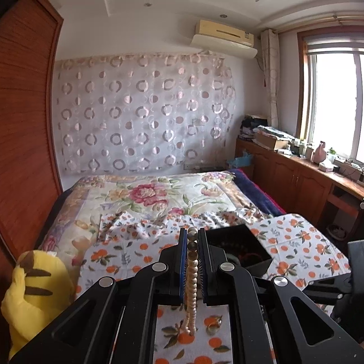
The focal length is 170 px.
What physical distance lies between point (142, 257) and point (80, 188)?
1039 mm

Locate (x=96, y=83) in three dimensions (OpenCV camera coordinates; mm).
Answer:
(-1003, -1147, 1587)

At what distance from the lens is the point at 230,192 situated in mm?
1250

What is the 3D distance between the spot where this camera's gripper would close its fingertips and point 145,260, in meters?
0.278

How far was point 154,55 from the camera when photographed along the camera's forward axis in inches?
63.88

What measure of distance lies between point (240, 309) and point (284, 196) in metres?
1.800

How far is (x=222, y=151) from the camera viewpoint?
2.286 meters

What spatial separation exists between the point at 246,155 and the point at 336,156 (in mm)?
1124

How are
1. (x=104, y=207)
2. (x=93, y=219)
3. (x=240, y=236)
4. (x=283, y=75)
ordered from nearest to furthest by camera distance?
1. (x=240, y=236)
2. (x=93, y=219)
3. (x=104, y=207)
4. (x=283, y=75)

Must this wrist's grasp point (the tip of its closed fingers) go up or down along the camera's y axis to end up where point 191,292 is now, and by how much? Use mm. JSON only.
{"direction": "down", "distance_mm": 37}

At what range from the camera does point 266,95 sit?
1922 mm

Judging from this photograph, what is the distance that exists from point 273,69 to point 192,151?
159.7cm

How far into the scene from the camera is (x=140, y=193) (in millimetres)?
1205

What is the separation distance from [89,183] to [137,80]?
1286 mm

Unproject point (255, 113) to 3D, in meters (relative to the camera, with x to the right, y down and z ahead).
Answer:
(1.041, -1.006, 2.197)

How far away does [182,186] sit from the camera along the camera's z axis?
130.6cm

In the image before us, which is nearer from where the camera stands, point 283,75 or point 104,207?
point 104,207

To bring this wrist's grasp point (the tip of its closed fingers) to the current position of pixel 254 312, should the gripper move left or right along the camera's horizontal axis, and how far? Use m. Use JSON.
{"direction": "right", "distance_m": 0.018}

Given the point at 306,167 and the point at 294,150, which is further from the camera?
the point at 294,150

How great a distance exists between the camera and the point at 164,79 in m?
1.776

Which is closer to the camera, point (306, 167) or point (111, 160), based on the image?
point (306, 167)

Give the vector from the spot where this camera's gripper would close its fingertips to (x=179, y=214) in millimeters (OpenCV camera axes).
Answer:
(-22, 146, 852)

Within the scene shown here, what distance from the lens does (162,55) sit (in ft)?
5.390

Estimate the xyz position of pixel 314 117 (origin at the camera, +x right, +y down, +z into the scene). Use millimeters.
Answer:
(1535, -786, 1472)

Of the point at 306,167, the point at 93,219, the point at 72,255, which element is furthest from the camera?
the point at 306,167

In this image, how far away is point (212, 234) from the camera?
37.5 centimetres

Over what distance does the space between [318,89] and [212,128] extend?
1.492m
